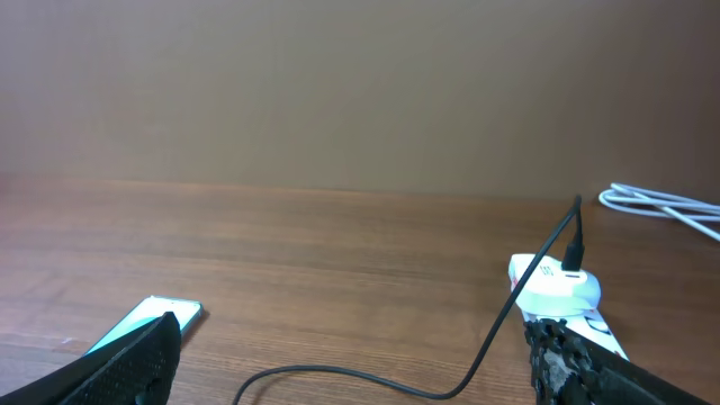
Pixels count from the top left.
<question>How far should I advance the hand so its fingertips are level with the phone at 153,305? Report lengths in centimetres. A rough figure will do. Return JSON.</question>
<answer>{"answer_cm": 22}</answer>
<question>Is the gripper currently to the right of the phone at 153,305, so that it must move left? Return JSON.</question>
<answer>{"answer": true}</answer>
